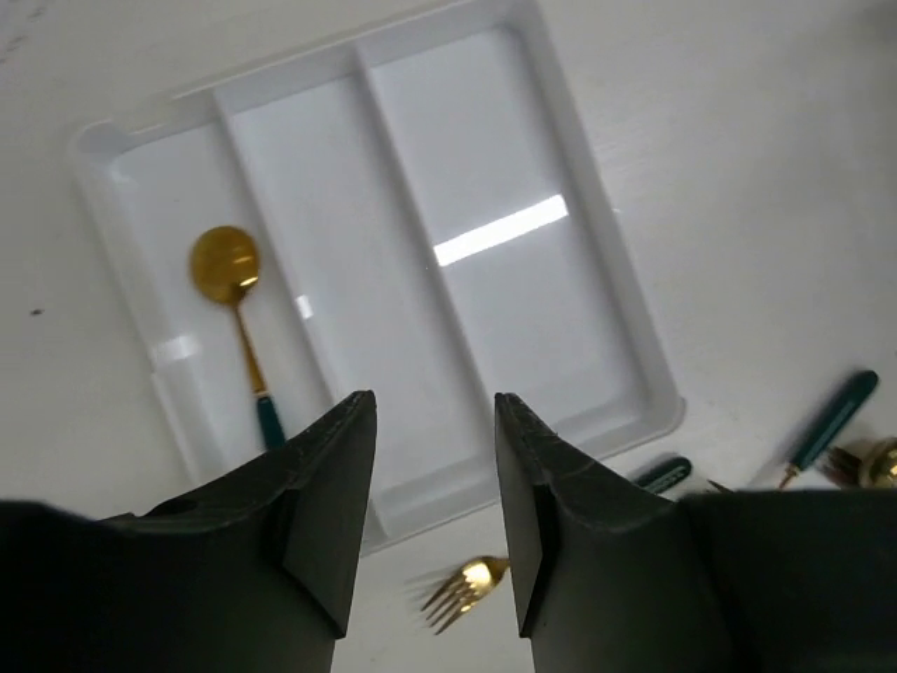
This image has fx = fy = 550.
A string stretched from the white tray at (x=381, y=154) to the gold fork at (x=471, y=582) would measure 0.267 metres.
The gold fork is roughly 0.023 metres across.
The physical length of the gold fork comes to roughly 0.060 metres.
